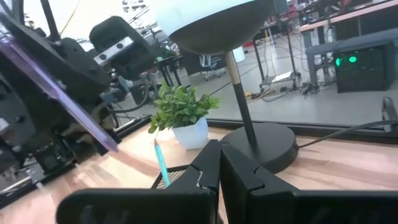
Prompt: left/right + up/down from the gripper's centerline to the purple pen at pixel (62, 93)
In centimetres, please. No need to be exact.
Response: Left: 11 centimetres; up: 2 centimetres.

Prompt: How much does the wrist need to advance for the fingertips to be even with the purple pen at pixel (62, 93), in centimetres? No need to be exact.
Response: 4 centimetres.

